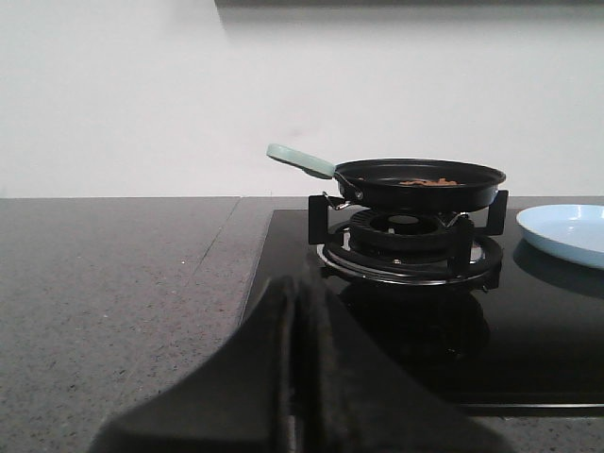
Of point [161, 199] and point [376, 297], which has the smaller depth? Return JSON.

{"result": "point [376, 297]"}

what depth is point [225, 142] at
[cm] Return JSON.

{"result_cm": 73.3}

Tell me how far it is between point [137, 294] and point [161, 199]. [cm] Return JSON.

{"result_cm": 36.3}

